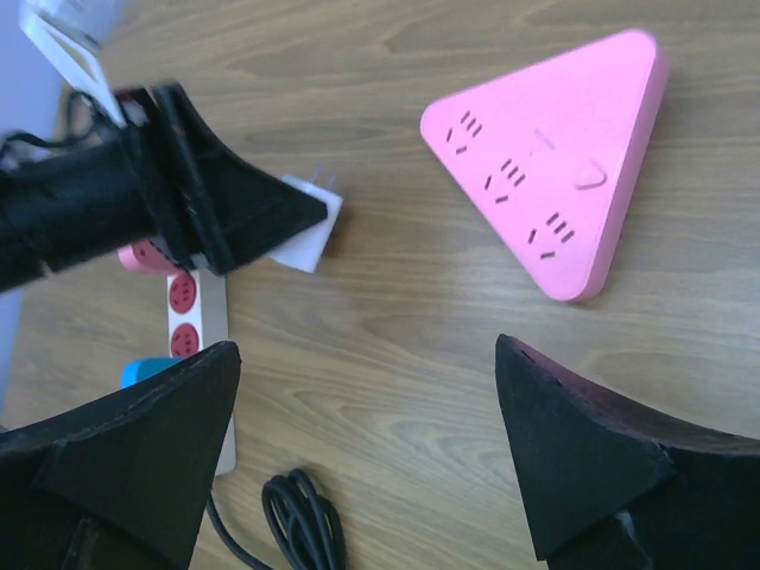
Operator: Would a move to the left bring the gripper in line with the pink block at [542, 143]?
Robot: No.
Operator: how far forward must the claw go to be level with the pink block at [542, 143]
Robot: 137 mm.
